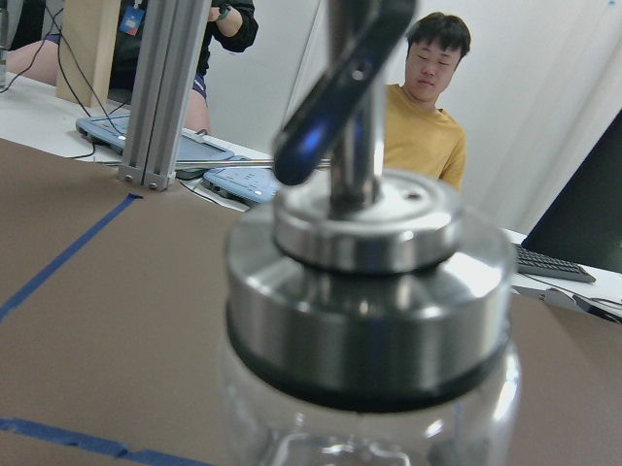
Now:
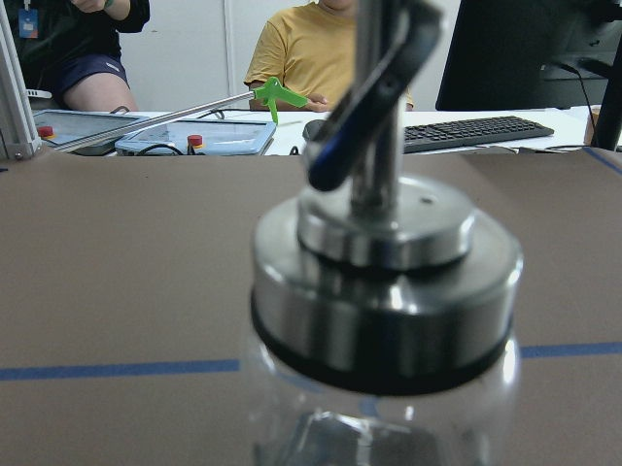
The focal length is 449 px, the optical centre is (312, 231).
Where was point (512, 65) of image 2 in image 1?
[602, 229]
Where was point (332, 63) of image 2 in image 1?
[400, 146]
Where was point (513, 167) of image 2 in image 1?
[593, 332]
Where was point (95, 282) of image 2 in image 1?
hidden
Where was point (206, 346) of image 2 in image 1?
out of view
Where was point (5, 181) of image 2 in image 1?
[138, 208]
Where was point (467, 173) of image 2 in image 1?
[555, 327]
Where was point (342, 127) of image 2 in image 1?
moved
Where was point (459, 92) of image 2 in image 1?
[549, 239]
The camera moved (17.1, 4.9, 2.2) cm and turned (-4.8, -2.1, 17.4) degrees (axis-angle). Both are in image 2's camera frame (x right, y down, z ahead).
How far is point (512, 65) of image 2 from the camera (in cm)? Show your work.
Same point in image 1: (602, 229)
Lens distortion: small
Corrected for the turn = (602, 229) rotated by (4.8, 2.1, -17.4) degrees = (609, 99)
Parallax in x = 609 - 512 = 97 px
Pixels from centre = 609 - 312 = 297 px
Depth = (focal length * move right - pixels from centre * move ahead) / parallax = (449 * 17.1 - 297 * 2.2) / 97 = (7677.9 - 653.4) / 97 = 7024.5 / 97 = 72.4 cm
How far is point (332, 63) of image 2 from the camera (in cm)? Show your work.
Same point in image 1: (400, 146)
Lens distortion: small
Corrected for the turn = (400, 146) rotated by (4.8, 2.1, -17.4) degrees = (383, 80)
Parallax in x = 383 - 332 = 51 px
Pixels from centre = 383 - 312 = 71 px
Depth = (focal length * move right - pixels from centre * move ahead) / parallax = (449 * 17.1 - 71 * 2.2) / 51 = (7677.9 - 156.2) / 51 = 7521.7 / 51 = 147.5 cm
